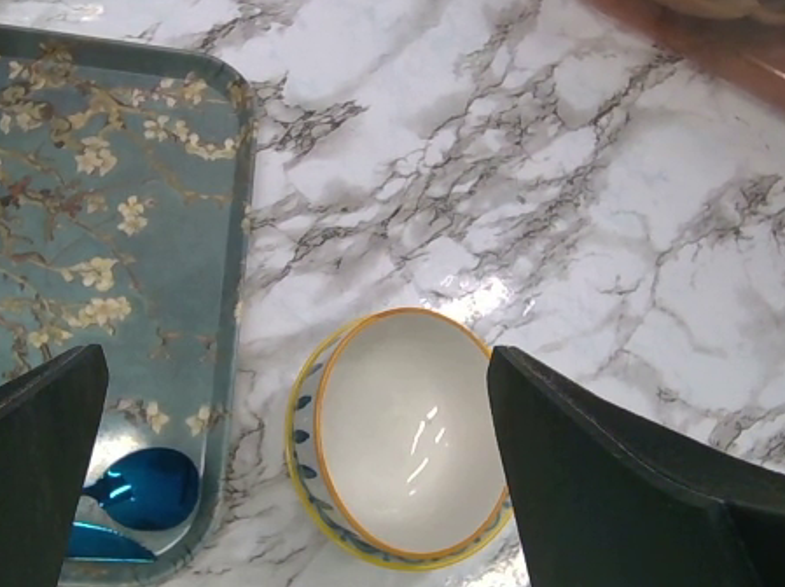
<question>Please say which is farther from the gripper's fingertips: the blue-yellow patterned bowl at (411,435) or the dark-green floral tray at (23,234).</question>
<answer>the dark-green floral tray</answer>
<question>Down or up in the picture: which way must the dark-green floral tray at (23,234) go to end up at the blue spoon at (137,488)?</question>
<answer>down</answer>
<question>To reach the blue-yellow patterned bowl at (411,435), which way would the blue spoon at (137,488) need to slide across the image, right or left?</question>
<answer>right</answer>
